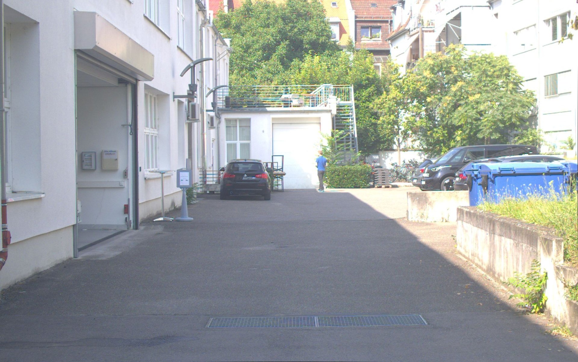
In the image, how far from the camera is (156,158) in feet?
86.2

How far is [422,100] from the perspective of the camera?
2308 inches

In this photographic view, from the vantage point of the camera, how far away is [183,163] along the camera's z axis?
1142 inches

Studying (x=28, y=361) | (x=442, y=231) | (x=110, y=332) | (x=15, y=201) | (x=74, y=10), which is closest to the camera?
(x=28, y=361)

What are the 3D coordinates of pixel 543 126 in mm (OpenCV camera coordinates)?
(14593, -2867, 58702)

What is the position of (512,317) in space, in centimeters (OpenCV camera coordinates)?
(221, 136, 1009)

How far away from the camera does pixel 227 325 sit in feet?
32.4

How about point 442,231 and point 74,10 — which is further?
point 442,231

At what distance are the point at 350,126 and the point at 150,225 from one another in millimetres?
36121

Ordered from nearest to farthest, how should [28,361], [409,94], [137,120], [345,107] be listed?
[28,361] → [137,120] → [345,107] → [409,94]

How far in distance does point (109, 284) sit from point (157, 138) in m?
13.7

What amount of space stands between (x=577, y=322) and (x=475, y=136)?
49.2 m

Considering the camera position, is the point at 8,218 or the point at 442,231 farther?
the point at 442,231

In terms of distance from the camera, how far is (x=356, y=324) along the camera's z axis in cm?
992

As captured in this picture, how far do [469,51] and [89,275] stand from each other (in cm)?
4730

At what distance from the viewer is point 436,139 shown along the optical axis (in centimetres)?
5944

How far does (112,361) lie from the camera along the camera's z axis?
8115 millimetres

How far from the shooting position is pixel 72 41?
15.2 m

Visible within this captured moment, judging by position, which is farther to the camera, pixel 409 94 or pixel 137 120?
pixel 409 94

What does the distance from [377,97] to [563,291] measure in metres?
53.6

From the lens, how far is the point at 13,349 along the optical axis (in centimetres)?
851

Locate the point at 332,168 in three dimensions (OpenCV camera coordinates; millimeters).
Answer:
(1981, -373, 44579)

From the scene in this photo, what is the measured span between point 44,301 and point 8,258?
70 centimetres
